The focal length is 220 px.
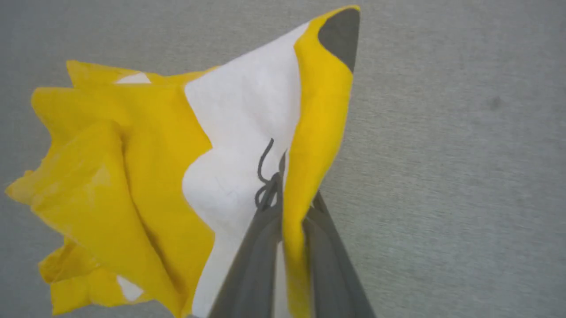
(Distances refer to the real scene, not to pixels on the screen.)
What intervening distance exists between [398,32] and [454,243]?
0.480ft

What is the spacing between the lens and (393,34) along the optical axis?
158mm

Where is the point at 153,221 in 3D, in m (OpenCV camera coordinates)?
(-0.083, 0.040, 0.139)

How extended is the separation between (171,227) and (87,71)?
0.147m

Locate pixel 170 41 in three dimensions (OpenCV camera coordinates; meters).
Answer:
(-0.097, -0.101, 0.185)

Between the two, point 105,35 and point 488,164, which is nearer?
point 488,164

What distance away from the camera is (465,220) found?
0.124 meters

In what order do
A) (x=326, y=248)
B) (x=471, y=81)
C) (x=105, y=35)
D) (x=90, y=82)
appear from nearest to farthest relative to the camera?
(x=326, y=248)
(x=471, y=81)
(x=90, y=82)
(x=105, y=35)

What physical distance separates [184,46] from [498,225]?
9.97 inches

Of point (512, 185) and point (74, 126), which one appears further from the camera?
point (74, 126)

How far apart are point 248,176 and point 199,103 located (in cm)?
6.0

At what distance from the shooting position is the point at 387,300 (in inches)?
4.92

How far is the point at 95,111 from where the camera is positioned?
15.6 centimetres

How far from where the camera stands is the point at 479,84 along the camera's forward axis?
14.0 cm

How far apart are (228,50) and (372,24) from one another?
0.370ft

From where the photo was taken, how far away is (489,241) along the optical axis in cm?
12.0

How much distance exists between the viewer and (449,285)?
0.396 ft

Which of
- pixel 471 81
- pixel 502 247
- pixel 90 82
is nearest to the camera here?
pixel 502 247

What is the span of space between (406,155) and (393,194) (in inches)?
1.01

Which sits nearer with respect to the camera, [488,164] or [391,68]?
[488,164]

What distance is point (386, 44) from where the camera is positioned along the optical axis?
156 millimetres

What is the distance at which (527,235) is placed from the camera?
0.118 metres

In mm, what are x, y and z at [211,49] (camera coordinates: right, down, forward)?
(-58, -89, 176)
